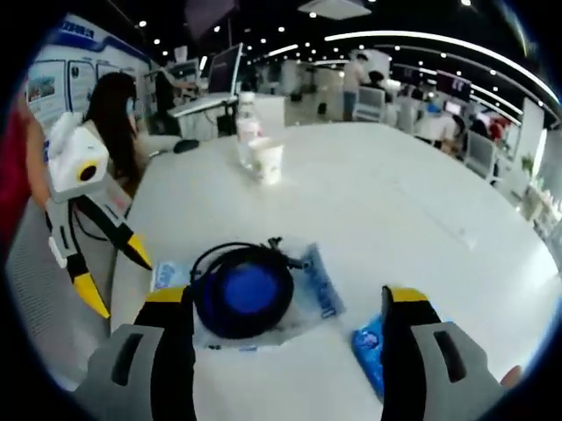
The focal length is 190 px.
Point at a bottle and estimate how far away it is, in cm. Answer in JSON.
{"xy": [248, 127], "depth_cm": 37.3}
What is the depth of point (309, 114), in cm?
426.1
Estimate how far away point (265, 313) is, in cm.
16.2
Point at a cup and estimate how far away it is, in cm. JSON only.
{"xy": [266, 151], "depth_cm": 32.7}
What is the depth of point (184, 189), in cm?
36.8
